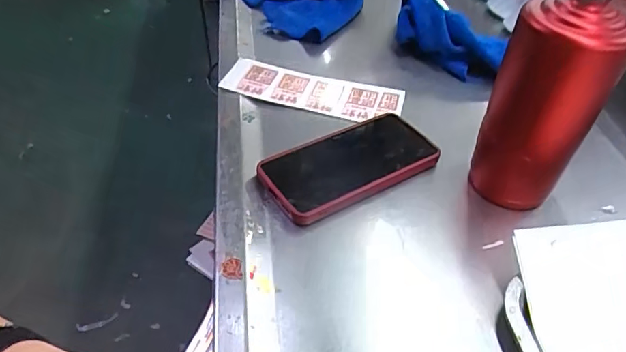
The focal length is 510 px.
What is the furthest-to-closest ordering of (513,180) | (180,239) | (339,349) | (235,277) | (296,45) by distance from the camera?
(180,239)
(296,45)
(513,180)
(235,277)
(339,349)

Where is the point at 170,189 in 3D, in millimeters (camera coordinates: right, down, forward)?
(-408, 38, 1451)

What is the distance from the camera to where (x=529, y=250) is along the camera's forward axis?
38.8cm

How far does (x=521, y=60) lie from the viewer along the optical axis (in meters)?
0.40

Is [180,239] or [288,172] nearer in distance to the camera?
[288,172]

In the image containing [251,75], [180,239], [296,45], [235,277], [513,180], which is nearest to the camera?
[235,277]

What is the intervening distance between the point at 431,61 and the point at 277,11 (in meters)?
0.23

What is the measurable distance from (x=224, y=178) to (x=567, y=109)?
0.29m

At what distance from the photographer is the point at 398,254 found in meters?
0.41

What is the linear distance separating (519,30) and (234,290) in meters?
0.30

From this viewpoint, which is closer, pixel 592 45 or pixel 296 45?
pixel 592 45

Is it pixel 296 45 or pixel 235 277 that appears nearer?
pixel 235 277

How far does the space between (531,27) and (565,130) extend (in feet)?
0.30

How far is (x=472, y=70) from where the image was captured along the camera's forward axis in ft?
2.13

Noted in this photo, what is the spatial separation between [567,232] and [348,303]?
180mm

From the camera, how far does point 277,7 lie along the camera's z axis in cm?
70.7

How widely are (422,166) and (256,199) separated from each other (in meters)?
0.16

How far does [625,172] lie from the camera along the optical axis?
59.9 centimetres

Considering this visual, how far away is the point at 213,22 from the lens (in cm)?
168.6

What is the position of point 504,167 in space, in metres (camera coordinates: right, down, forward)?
(0.169, -0.007, 0.447)

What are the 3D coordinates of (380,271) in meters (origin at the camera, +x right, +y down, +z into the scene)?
(0.053, 0.075, 0.398)

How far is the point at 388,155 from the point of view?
1.599 ft

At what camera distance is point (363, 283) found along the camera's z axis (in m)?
0.39
